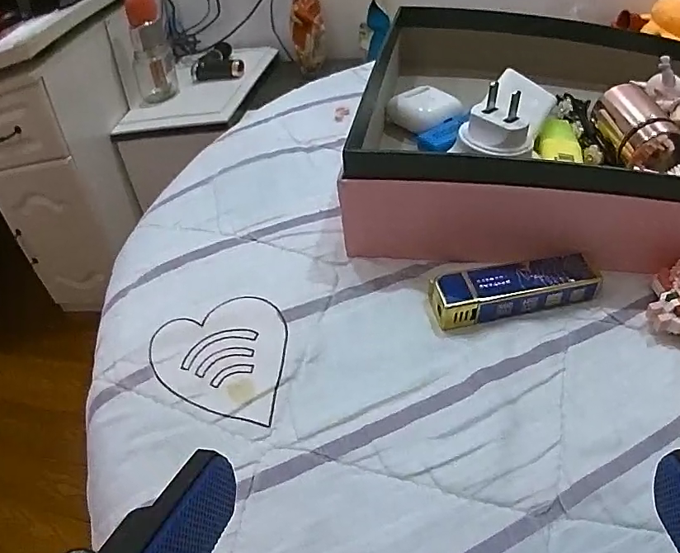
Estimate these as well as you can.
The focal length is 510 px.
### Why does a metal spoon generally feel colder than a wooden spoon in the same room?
Metal conducts heat away from the hand more quickly than wood does.

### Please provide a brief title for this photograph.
Assorted Items on a Quilted Bed

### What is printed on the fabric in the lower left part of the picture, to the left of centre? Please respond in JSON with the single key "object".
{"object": "heart outline with curved bands inside"}

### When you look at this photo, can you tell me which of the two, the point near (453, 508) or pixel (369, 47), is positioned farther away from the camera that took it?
pixel (369, 47)

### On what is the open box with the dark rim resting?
A white striped quilted cover

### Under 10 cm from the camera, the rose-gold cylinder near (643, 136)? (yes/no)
no

